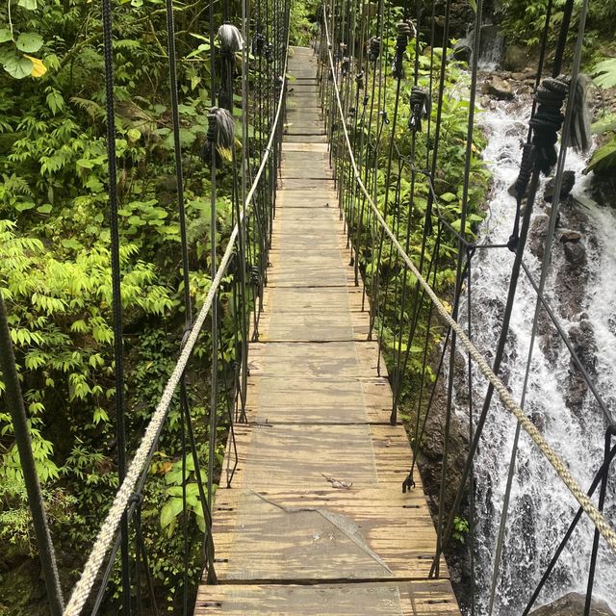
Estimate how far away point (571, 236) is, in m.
4.23
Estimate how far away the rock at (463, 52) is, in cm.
764.8
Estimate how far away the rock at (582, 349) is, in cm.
381.1
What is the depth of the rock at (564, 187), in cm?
401.0
